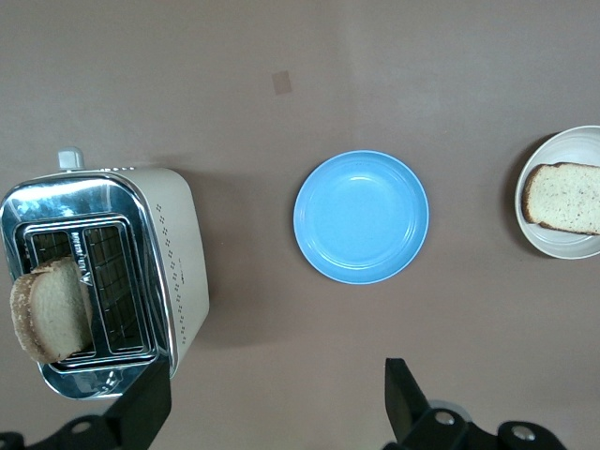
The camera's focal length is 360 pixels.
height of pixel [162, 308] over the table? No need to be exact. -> 18 centimeters
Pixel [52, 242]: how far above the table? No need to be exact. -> 16 centimeters
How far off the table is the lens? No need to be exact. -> 55 centimeters
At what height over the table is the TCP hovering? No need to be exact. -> 40 centimeters
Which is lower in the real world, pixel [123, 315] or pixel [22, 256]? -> Pixel [123, 315]
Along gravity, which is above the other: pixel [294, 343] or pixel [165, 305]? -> Pixel [165, 305]
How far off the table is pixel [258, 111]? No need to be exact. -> 0 centimeters
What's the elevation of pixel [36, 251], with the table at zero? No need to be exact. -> 18 centimeters
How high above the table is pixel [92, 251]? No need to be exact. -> 17 centimeters
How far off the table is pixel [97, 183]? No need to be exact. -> 18 centimeters
